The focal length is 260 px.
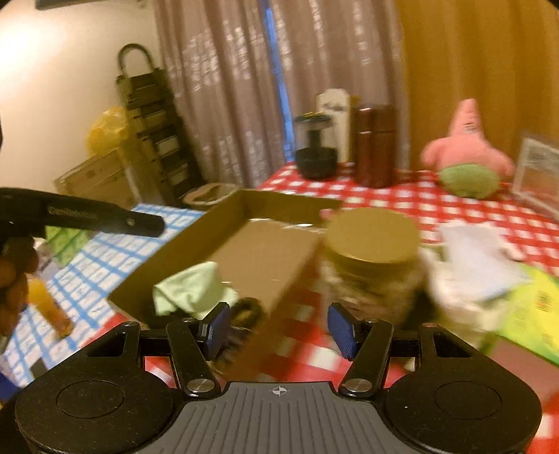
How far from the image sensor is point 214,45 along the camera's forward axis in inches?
59.13

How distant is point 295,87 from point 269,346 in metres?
1.55

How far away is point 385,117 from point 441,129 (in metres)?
0.19

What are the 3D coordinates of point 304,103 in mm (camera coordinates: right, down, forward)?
(149, -747, 1492)

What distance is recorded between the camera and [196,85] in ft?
5.75

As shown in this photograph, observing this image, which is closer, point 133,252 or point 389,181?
point 389,181

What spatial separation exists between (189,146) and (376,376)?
90.55 inches

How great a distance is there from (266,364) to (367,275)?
5.84 inches

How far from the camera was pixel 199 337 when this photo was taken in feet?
0.28

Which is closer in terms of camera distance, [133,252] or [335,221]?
[335,221]

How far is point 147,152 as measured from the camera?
1.78m

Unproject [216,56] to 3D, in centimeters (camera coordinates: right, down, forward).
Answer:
(-42.8, -118.9, 153.9)

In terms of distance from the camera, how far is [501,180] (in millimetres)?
459

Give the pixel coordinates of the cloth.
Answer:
[190,290]

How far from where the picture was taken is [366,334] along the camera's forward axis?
86mm

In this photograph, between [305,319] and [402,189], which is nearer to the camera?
[305,319]

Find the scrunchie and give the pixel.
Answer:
[246,311]

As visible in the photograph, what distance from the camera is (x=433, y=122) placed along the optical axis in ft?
1.86

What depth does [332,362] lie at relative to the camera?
0.25m
